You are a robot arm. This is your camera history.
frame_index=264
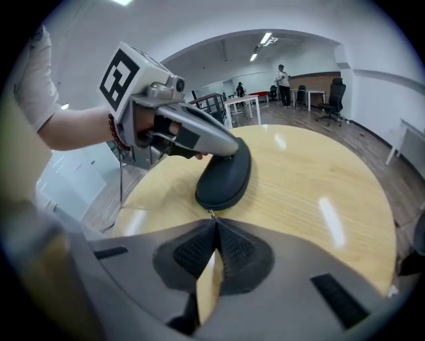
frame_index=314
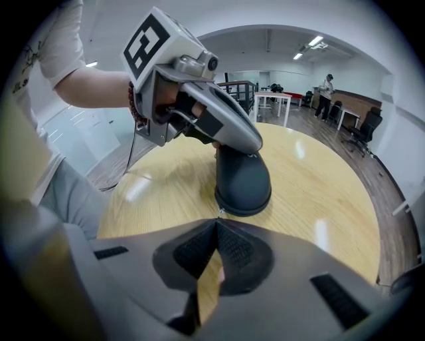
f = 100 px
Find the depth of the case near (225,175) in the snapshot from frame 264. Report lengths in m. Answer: approx. 0.120 m
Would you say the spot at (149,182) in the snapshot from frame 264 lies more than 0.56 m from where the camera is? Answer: no
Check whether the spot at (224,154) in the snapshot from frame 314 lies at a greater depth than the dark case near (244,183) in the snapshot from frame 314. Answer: yes
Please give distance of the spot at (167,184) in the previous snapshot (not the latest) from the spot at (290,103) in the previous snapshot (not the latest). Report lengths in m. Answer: approx. 5.414 m
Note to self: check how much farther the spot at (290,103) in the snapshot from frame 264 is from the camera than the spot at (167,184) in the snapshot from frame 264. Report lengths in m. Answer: approx. 3.100 m
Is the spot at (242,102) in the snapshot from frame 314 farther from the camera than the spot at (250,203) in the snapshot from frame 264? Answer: yes
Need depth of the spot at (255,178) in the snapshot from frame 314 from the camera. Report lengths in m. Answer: approx. 0.119 m
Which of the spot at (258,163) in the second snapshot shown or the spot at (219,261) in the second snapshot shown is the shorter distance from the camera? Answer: the spot at (219,261) in the second snapshot shown
